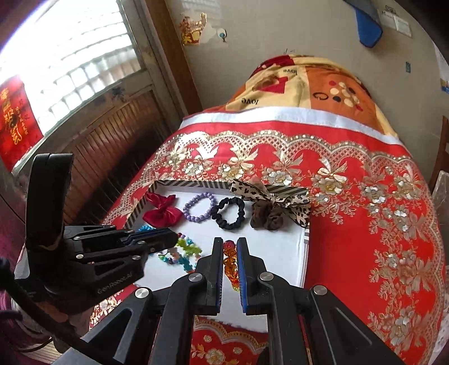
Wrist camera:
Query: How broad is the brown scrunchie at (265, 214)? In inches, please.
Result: Around 1.9 in
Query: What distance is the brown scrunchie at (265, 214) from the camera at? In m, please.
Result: Around 0.268 m
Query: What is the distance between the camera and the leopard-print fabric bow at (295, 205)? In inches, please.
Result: Around 9.5 in
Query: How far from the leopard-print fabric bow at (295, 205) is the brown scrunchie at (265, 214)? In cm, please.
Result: Around 5.0 cm
